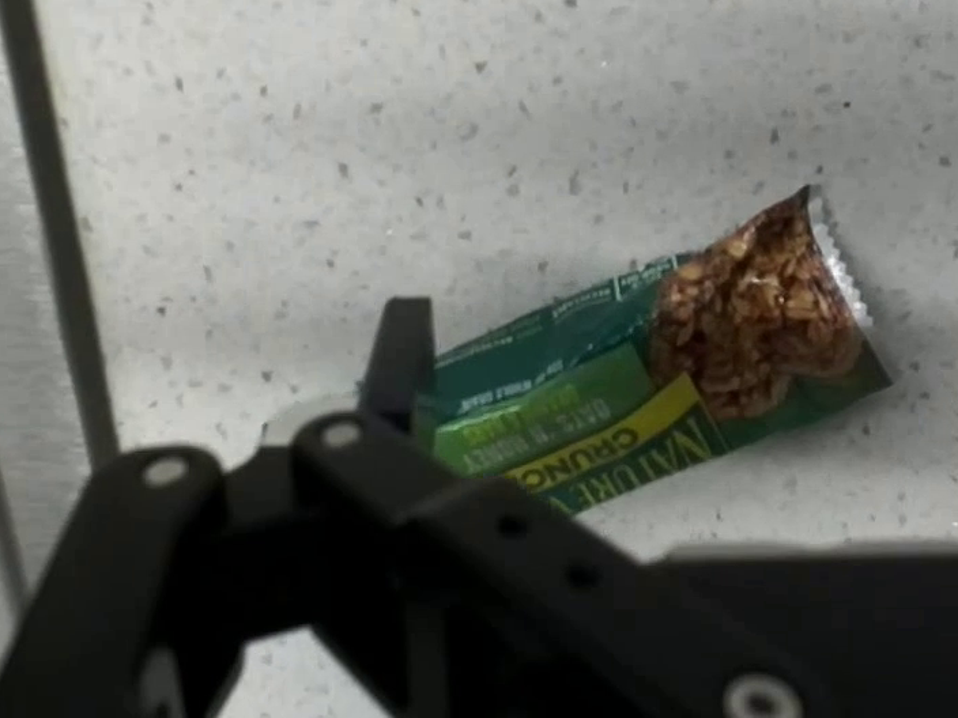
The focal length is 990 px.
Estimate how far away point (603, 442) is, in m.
0.200
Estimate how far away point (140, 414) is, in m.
0.231
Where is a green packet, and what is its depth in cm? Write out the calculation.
Pixel: (706, 352)
Endpoints: (603, 282), (686, 466)
Size in pixels = √((686 − 603)² + (466 − 282)²) = 202 px
Real size ≈ 4.1 cm
Depth = focal length × real size / size in pixels = 990 × 4.1 / 202 = 20.1 cm
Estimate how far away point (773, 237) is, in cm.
19.8
